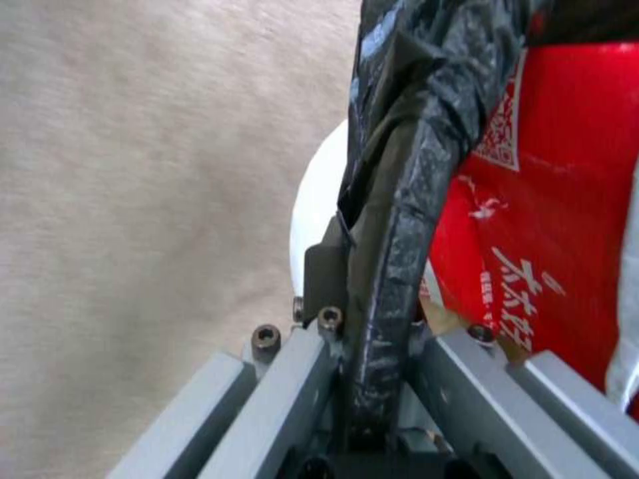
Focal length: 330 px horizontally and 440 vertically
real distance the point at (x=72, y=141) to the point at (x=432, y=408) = 36.1 centimeters
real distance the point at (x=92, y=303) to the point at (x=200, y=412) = 30.8 centimeters
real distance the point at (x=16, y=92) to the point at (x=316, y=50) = 32.1 centimeters
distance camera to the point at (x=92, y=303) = 30.9 centimeters
